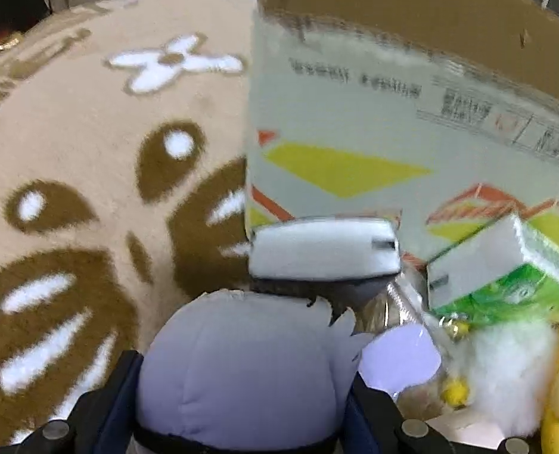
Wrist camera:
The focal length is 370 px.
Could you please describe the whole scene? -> A rounded lavender object sits in the foreground between dark gripper parts, with a white item, a green and white item and something white and fluffy nearby. Behind them stands a pale box with colourful angular shapes on its side. They are on a beige fabric with brown and white patterns.
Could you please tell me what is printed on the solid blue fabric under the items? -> The fabric is beige, with brown and white patterns.
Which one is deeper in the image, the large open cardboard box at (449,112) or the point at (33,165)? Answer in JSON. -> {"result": "point at (33,165)"}
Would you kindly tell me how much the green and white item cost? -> I'm sorry, but its price can't be told from the photo.
